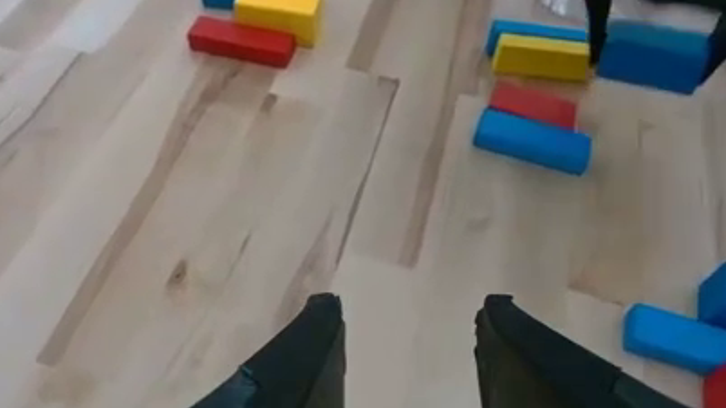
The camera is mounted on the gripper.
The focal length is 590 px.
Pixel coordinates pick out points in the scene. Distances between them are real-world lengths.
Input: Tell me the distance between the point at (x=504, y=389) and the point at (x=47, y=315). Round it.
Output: 29 cm
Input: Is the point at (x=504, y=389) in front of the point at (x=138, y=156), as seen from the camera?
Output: yes
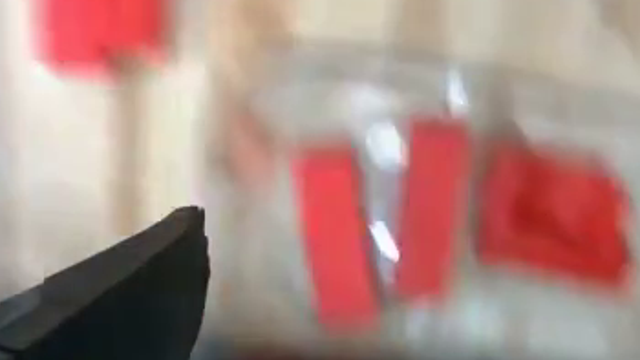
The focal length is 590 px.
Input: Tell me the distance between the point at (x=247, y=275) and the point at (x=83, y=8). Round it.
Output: 15 cm
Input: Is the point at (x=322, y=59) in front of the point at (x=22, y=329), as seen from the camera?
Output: no
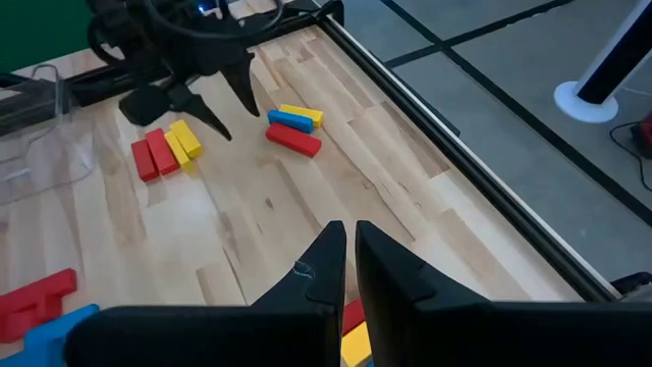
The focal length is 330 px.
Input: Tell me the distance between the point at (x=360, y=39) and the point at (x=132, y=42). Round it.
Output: 174 cm
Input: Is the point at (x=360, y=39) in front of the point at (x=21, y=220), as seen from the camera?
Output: no
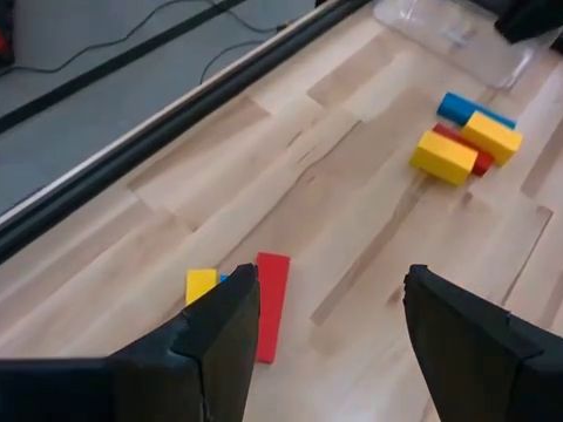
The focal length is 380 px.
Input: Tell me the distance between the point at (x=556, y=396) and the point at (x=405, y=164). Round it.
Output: 39 cm
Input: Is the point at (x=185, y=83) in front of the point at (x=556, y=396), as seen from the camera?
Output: no
